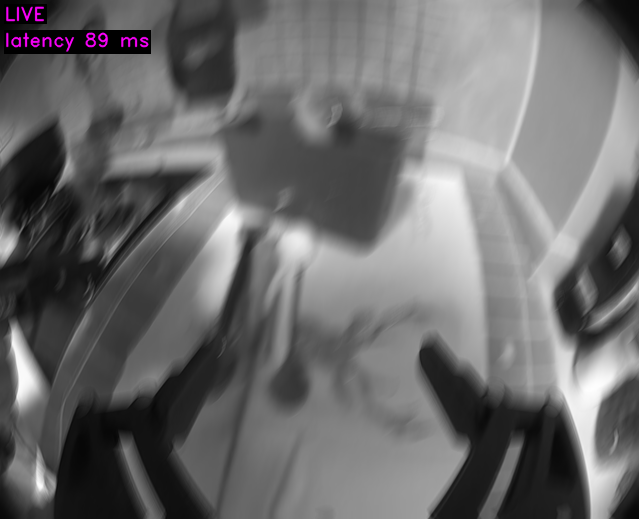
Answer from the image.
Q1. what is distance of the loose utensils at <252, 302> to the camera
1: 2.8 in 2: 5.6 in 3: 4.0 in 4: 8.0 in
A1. 4

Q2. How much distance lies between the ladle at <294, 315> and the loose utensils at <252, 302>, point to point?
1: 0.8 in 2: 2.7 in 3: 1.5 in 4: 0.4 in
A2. 3

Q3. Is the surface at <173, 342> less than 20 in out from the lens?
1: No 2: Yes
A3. 2

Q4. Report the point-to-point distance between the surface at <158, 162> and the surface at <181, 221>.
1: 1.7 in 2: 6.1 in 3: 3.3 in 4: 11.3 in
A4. 4

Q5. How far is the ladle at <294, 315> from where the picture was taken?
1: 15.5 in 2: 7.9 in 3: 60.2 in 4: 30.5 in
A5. 2

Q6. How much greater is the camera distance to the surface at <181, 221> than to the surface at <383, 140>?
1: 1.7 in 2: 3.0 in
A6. 1

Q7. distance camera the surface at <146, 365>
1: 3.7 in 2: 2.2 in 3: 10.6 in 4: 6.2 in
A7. 4

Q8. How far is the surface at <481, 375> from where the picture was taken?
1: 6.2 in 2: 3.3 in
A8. 1

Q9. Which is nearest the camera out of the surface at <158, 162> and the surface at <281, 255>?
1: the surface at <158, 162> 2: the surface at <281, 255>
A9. 2

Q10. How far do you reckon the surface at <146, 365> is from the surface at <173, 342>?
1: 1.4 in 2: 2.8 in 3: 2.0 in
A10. 1

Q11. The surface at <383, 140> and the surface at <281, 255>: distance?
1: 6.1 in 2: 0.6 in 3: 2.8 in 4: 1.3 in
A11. 1

